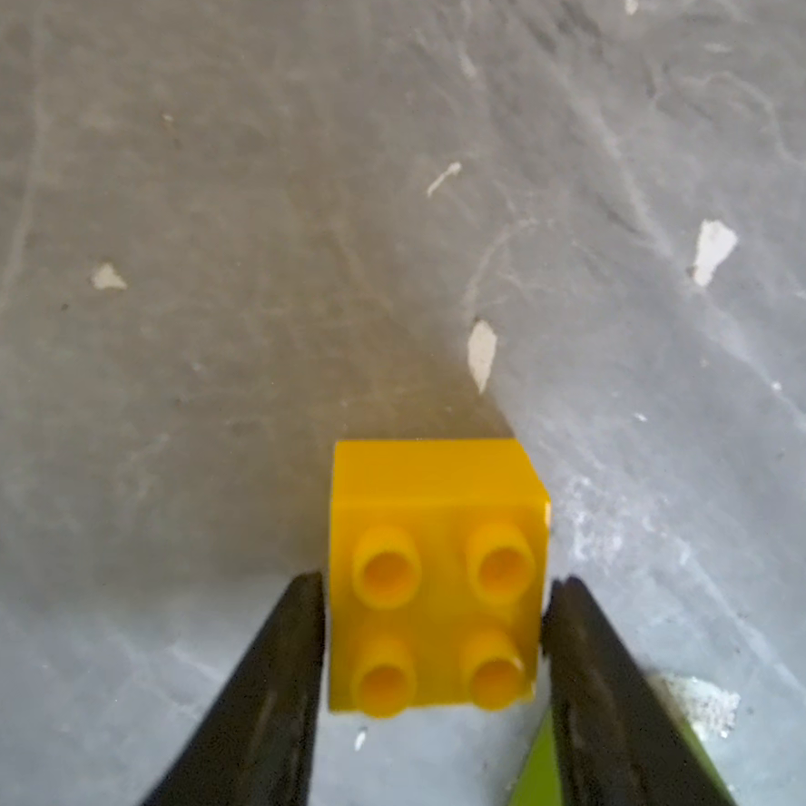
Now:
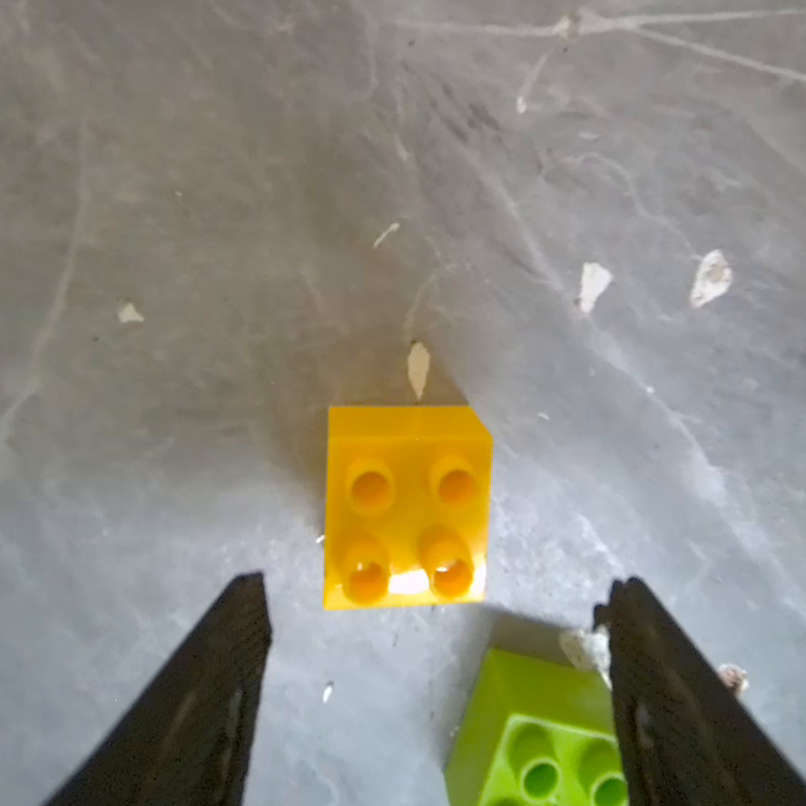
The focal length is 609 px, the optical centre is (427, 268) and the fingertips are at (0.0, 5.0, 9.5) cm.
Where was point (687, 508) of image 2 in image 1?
out of view
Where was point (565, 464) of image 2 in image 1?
[663, 476]
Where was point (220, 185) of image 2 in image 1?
[223, 108]
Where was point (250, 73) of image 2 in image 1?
out of view
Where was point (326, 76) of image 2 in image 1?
out of view
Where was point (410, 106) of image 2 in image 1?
[480, 2]
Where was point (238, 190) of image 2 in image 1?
[247, 114]
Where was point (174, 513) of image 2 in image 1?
[171, 527]
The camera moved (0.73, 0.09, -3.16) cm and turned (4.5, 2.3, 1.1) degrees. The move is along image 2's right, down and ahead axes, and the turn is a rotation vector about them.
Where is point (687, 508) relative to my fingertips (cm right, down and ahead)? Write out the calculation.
In image 1: out of view, so can't triangulate
Estimated depth ≈ 14.8 cm
Right of the camera ≈ 6.3 cm
Down from the camera ≈ 5.5 cm
Offset = (right, down, depth) − fingertips = (6.3, 5.5, 14.8) − (0.0, 5.0, 9.5) = (6.3, 0.5, 5.3) cm
Would closing now pinch that exact spot? no
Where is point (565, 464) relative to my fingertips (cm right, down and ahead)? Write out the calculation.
In image 1: (663, 476)
Lens distortion: small
Corrected for the turn = (663, 476) rotated by (-4.5, -2.3, -1.1) degrees = (646, 523)
Parallax in x = 646 − 565 = 81 px
Pixels from centre = 646 − 427 = 219 px
Depth = (focal length × move right − pixels from centre × move ahead) / parallax = (609 × 0.73 − 219 × (-3.16)) / 81 = (444.57 − (-692.04)) / 81 = 1136.61 / 81 = 14.0 cm
Right of the camera ≈ 3.2 cm
Down from the camera ≈ 4.2 cm
Offset = (right, down, depth) − fingertips = (3.2, 4.2, 14.0) − (0.0, 5.0, 9.5) = (3.2, -0.8, 4.5) cm
Would closing now pinch that exact spot? no
